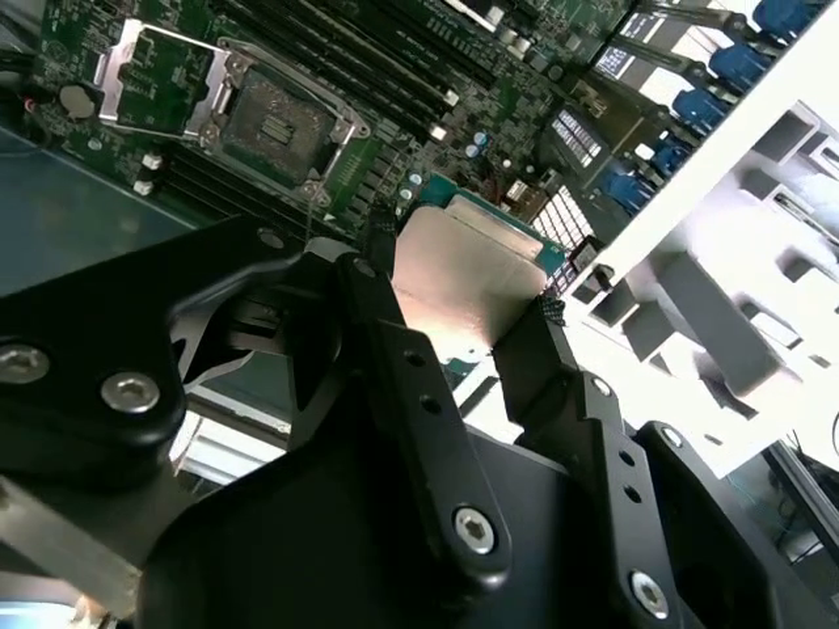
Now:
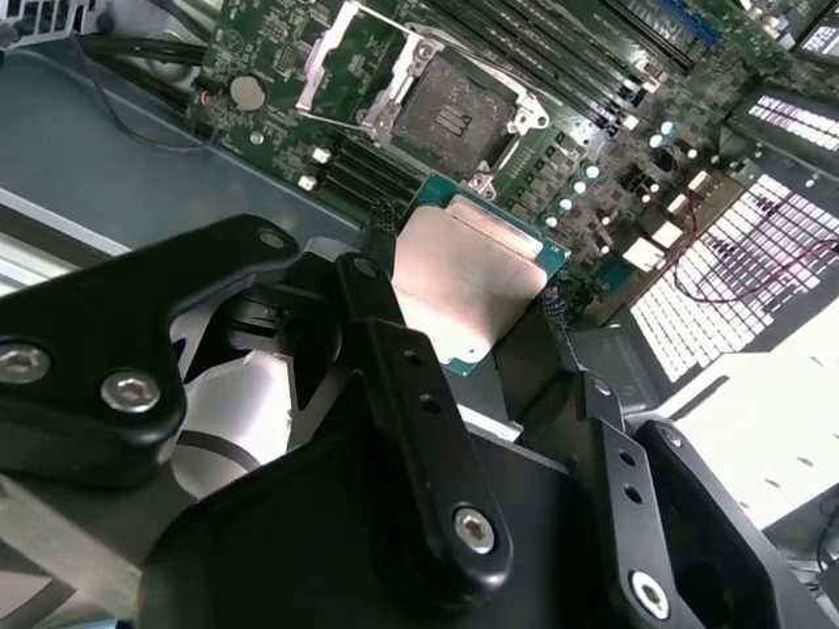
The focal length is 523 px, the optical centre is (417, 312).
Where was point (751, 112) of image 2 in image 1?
[554, 125]
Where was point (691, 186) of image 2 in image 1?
[509, 195]
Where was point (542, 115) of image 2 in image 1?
[363, 126]
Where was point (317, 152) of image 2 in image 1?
[146, 159]
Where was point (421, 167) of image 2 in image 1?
[255, 174]
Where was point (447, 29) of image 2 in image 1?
[259, 43]
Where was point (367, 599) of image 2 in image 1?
on the gripper
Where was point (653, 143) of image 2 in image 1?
[468, 153]
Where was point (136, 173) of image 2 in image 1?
out of view
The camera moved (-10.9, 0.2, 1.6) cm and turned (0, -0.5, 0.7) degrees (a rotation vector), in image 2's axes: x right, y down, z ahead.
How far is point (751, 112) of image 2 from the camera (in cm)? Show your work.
Match in image 1: (554, 125)
Lens distortion: small
Corrected for the turn = (554, 125) rotated by (0, 0.5, -0.7) degrees = (557, 123)
Shift in x = 557 − 751 = -194 px
Pixels from centre = 557 − 417 = 140 px
Depth = (focal length × move right − pixels from centre × move ahead) ÷ shift = (523 × (-10.9) − 140 × 1.6) ÷ (-194) = (-5700.7 − 224) ÷ (-194) = -5924.7 ÷ (-194) = 30.5 cm
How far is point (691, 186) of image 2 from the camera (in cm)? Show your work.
Match in image 1: (509, 195)
Lens distortion: small
Corrected for the turn = (509, 195) rotated by (0, 0.5, -0.7) degrees = (512, 194)
Shift in x = 512 − 691 = -179 px
Pixels from centre = 512 − 417 = 95 px
Depth = (focal length × move right − pixels from centre × move ahead) ÷ shift = (523 × (-10.9) − 95 × 1.6) ÷ (-179) = (-5700.7 − 152) ÷ (-179) = -5852.7 ÷ (-179) = 32.7 cm
